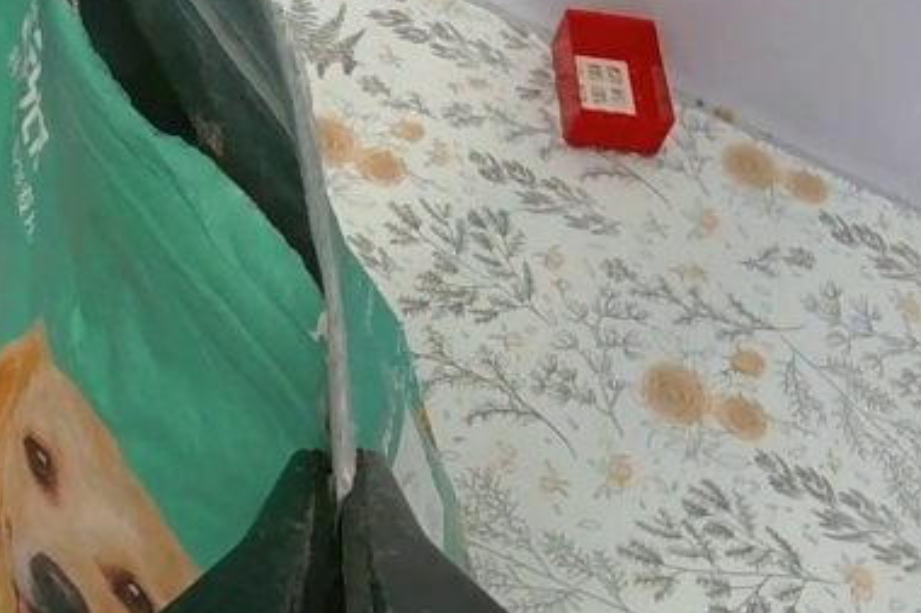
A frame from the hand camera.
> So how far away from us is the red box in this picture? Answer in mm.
approx. 722mm
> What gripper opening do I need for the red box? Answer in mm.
approx. 72mm
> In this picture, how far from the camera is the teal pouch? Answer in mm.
approx. 170mm
